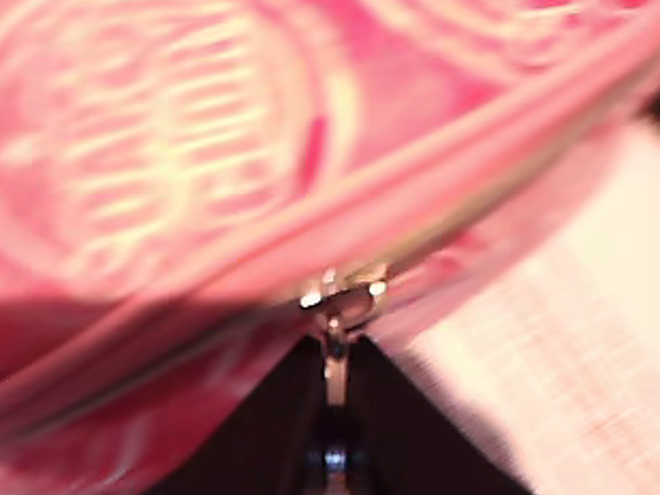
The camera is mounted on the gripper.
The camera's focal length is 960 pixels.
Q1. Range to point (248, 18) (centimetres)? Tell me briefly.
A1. Roughly 13.1 centimetres from the viewpoint.

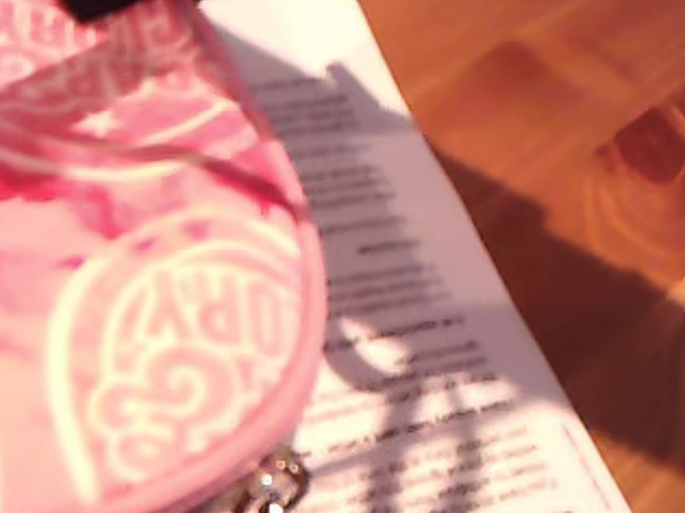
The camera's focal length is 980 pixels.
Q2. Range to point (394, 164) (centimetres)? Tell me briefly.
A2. Roughly 28.7 centimetres from the viewpoint.

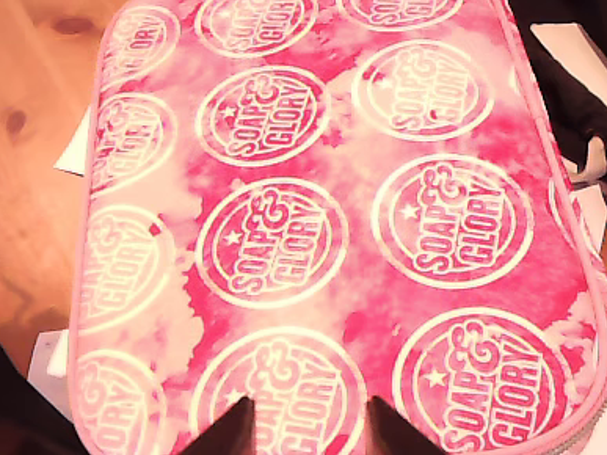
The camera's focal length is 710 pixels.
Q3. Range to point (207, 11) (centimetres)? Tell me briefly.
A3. Roughly 33.6 centimetres from the viewpoint.

